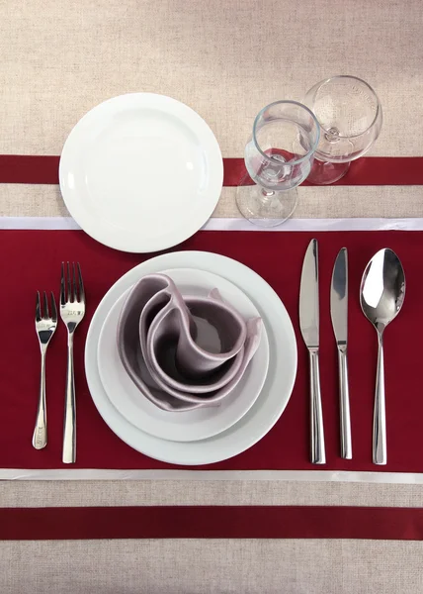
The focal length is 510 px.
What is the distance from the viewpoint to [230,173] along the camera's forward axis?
67 cm

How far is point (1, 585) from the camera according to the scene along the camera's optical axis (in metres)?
0.60

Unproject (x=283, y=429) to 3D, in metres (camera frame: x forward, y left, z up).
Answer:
(0.63, -0.09, -0.16)

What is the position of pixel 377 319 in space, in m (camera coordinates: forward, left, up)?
(0.64, -0.21, -0.03)

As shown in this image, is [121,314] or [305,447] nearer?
[121,314]

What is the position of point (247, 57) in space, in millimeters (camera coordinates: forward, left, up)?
(686, -49, 323)

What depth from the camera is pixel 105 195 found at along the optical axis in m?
0.64

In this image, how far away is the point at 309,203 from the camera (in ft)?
2.18

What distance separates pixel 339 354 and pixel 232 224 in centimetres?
21

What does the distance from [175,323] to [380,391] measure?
292 millimetres

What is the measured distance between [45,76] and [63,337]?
1.14 feet

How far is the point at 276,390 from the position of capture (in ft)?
1.94

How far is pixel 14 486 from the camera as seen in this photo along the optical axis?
61 centimetres

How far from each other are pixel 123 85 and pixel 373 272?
0.41 metres

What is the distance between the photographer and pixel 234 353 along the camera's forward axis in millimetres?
473

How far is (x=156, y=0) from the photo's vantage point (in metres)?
0.69

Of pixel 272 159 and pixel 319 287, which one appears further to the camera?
pixel 319 287

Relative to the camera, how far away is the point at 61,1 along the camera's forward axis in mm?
679

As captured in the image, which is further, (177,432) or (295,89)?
(295,89)

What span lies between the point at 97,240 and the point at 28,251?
10 cm

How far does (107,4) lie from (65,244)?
0.33 meters
